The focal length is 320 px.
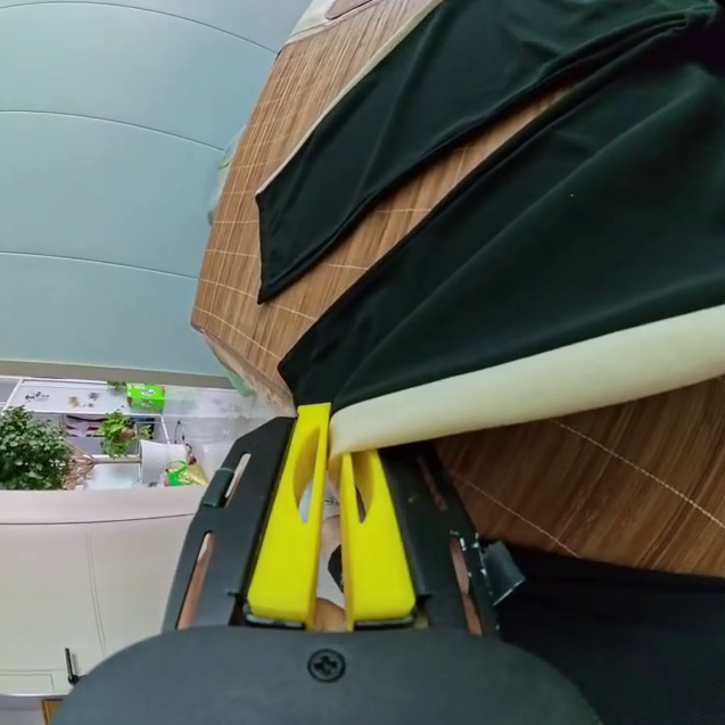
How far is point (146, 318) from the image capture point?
48.31 inches

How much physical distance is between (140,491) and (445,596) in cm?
236.6

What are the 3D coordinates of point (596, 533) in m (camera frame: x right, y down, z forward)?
(0.164, 0.106, 0.165)

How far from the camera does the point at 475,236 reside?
0.268 metres

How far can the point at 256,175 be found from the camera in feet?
2.049

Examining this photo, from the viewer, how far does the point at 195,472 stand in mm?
2257

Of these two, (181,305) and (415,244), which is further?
(181,305)

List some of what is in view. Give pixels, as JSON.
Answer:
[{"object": "bamboo mat", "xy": [685, 496]}]

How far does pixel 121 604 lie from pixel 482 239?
1906mm

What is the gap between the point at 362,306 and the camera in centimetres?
35.5

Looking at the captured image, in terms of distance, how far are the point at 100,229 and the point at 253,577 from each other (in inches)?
59.21

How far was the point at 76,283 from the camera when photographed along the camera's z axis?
38.34 inches

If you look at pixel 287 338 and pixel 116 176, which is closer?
pixel 287 338

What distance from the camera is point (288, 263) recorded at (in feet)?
1.555

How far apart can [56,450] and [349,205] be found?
9.088 ft

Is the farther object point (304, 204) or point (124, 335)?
point (124, 335)

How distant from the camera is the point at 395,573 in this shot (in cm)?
6.2

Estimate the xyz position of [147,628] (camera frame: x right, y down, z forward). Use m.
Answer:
(-1.005, 1.227, 0.935)
